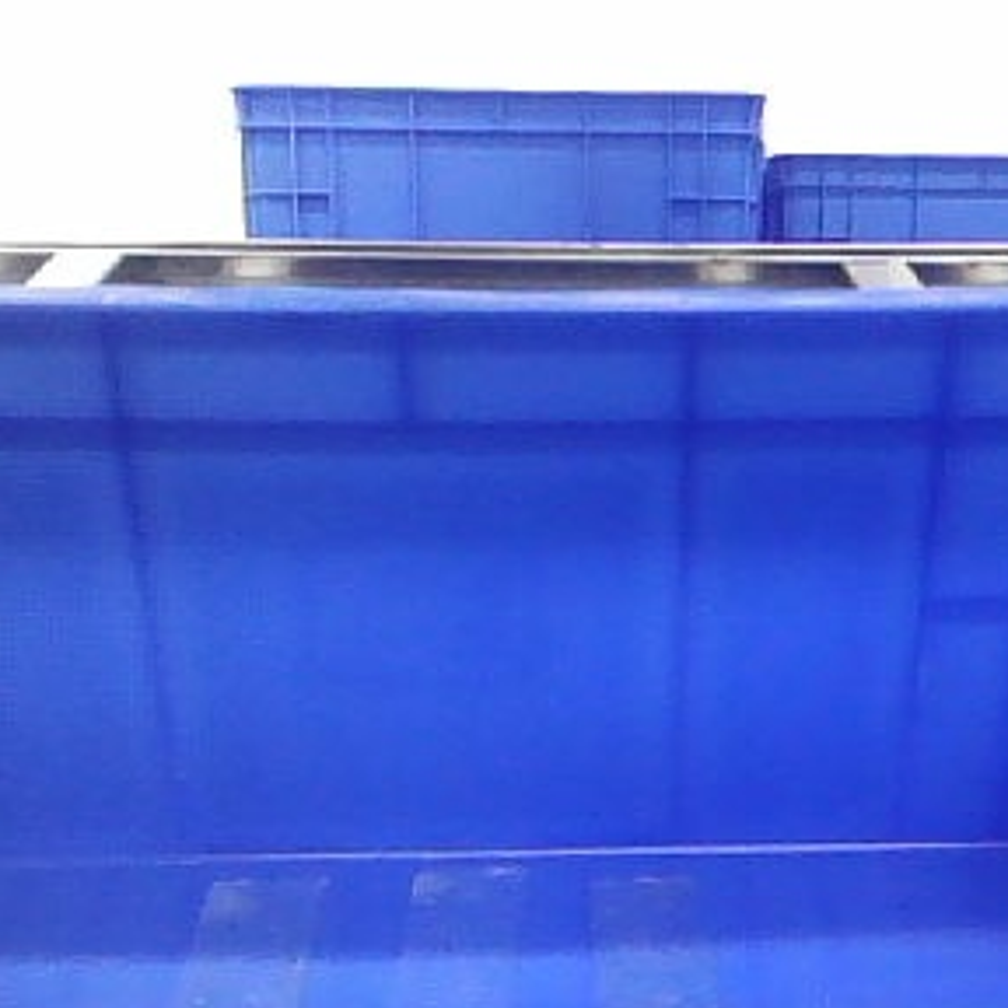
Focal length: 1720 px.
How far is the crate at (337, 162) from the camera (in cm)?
143.9
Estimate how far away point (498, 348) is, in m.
0.420
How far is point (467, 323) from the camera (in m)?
0.417
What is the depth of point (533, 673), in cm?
46.4
